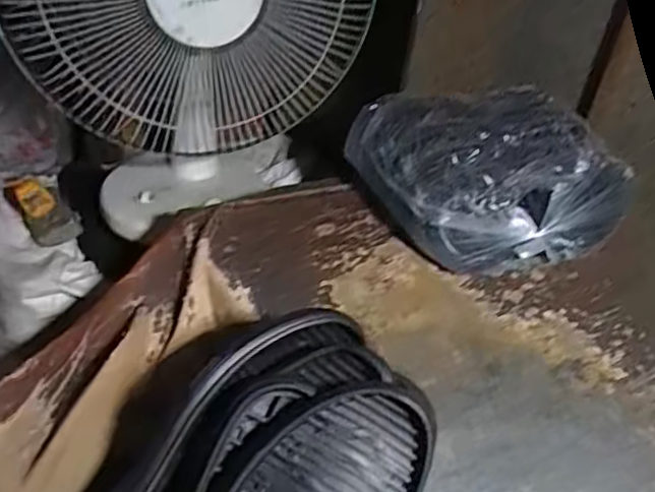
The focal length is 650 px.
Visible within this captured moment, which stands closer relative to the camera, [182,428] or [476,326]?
[182,428]

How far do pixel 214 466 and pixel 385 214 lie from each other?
0.379 meters

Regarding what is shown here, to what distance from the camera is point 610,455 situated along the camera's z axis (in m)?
0.519

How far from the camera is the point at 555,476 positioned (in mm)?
496

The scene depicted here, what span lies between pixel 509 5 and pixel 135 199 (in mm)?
544

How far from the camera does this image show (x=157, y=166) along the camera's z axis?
1.000 metres

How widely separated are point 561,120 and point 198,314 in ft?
1.634

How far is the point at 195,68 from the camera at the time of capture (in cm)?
71.2

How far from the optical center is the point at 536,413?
0.542 metres

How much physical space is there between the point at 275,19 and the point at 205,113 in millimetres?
136

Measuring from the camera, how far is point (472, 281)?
2.215 feet

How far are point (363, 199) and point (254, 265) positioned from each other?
174 mm

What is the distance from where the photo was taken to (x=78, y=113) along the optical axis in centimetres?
73.1

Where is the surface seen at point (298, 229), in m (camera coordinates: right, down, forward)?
(-0.032, -0.018, 0.718)

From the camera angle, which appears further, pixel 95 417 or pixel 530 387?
pixel 530 387

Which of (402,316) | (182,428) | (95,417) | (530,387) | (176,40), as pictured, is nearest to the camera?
(182,428)

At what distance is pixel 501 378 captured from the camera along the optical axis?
0.566 m

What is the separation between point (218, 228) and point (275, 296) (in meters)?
0.107

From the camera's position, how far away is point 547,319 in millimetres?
646

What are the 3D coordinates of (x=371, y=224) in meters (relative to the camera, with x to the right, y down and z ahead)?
(0.051, -0.025, 0.746)

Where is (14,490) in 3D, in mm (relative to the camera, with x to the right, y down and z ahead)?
(-222, 173, 462)

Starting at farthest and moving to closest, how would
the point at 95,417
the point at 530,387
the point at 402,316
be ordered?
1. the point at 402,316
2. the point at 530,387
3. the point at 95,417

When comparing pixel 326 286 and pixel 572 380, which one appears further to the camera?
pixel 326 286
